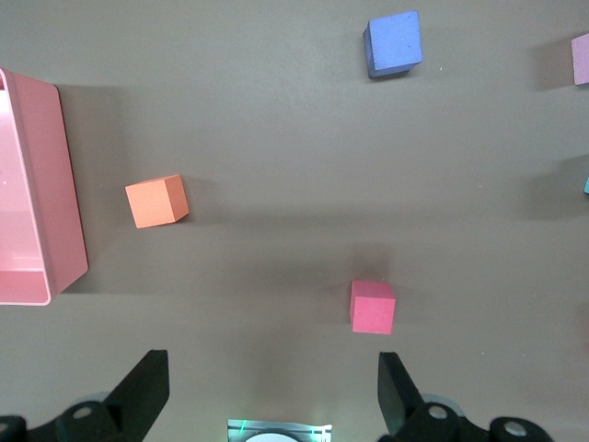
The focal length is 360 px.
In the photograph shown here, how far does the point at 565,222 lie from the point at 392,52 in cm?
37.0

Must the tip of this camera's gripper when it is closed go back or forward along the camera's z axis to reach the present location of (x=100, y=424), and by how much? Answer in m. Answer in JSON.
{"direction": "back", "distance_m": 0.066}

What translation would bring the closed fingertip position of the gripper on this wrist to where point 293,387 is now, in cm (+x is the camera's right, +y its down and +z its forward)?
(0.3, 23.0, 47.6)

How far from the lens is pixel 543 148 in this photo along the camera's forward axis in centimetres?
51.0

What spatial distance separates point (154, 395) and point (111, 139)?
20.11 inches

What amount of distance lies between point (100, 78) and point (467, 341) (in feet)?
2.340

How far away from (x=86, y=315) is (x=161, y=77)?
0.430 metres

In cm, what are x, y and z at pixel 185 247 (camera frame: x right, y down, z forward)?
(-18.3, 3.7, 58.4)

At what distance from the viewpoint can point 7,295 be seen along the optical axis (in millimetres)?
537

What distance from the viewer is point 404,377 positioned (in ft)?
0.414

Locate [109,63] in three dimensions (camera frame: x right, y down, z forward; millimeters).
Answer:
(-275, -237, 518)

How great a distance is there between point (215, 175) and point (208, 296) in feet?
0.680

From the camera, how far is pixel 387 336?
1.974 ft

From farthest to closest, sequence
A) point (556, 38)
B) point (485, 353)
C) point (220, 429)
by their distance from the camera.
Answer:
point (220, 429) → point (485, 353) → point (556, 38)

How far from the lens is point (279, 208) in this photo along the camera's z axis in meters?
0.557

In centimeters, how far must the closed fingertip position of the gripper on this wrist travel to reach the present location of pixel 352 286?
41.4

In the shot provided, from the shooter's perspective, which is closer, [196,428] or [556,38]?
[556,38]

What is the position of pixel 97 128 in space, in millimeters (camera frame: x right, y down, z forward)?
(-308, -148, 544)

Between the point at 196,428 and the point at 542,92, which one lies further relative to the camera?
the point at 196,428

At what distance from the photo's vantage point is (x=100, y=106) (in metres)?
0.535

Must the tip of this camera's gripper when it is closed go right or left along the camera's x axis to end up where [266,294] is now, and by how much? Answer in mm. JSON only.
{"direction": "left", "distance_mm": 41}

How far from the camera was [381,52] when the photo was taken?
1.433 feet

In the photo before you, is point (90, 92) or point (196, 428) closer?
point (90, 92)

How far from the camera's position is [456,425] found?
99mm

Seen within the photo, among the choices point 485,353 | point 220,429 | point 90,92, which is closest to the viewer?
point 90,92

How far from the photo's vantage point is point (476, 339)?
0.593 m

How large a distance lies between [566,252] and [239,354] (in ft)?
1.825
